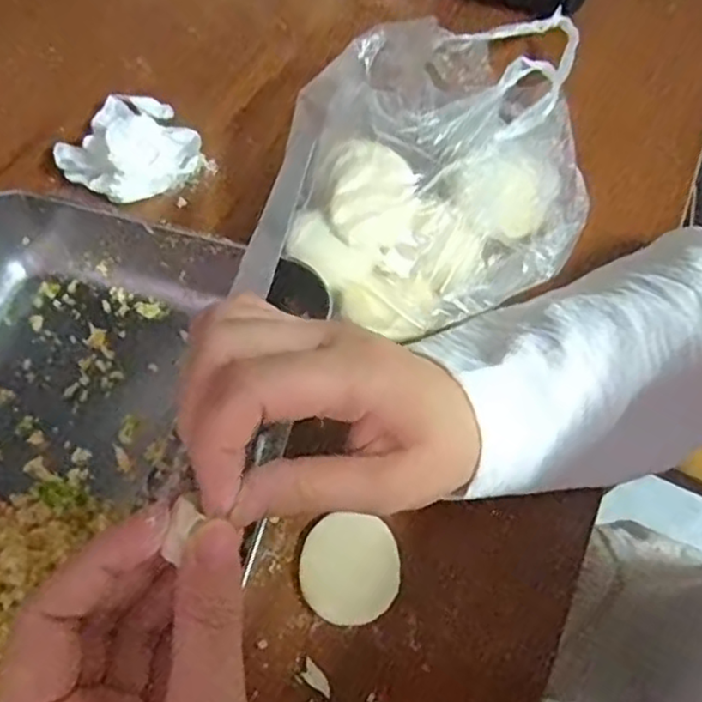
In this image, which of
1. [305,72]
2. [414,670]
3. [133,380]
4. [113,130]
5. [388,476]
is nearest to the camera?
[388,476]

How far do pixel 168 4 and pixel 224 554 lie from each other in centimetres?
44.0

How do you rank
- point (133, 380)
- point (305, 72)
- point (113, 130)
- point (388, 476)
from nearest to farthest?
point (388, 476) → point (133, 380) → point (113, 130) → point (305, 72)

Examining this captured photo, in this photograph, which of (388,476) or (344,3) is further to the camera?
(344,3)

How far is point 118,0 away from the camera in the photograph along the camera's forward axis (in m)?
0.505

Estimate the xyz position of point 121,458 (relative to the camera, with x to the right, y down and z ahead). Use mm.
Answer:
(-111, 52, 329)

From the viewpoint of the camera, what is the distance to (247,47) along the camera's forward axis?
481 mm

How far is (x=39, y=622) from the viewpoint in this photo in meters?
0.192

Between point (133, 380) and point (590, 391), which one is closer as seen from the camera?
point (590, 391)

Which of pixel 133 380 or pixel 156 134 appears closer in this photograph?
pixel 133 380

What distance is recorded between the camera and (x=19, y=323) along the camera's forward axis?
36.4 cm

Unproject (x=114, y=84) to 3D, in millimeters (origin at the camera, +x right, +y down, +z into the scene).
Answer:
(-162, -183, 467)

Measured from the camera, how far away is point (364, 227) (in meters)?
0.353

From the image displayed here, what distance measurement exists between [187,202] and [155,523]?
25.0cm

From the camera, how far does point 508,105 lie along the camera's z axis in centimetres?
44.2

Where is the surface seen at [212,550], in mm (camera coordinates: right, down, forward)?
(-42, 61, 208)

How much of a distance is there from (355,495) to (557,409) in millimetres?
102

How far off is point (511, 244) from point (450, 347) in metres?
0.098

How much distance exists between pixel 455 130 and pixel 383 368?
0.214 metres

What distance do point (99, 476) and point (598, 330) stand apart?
0.241m

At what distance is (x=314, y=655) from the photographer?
0.294m

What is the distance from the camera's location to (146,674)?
0.733 ft

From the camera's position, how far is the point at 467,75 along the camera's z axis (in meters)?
0.455
